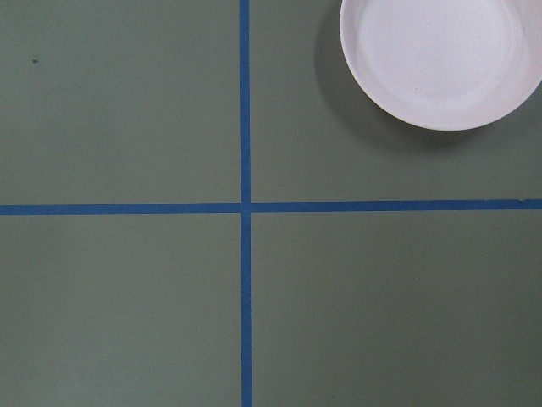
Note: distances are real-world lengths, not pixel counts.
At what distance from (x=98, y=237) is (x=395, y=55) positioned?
0.35 metres

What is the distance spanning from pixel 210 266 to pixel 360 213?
0.16 meters

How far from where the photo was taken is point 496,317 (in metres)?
0.38

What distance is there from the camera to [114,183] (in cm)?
39.9

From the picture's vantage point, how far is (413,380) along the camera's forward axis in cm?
38.2

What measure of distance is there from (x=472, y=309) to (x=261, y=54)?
1.073ft

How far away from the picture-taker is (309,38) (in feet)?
1.30

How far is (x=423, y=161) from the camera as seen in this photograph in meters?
0.39

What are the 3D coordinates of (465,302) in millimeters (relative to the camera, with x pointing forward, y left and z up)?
(382, -189, -94)

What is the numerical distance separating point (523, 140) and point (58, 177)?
0.47 metres

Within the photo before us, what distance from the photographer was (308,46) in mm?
397

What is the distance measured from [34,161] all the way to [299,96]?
28.0cm

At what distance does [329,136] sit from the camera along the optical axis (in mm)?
393

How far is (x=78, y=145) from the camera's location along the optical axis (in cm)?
40.2

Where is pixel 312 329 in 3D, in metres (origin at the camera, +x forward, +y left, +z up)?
(0.387, -0.040, -0.122)

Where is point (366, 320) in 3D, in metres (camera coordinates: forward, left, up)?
(0.385, -0.093, -0.113)

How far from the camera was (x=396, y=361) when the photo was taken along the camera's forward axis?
0.38 meters

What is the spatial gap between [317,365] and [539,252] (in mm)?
243
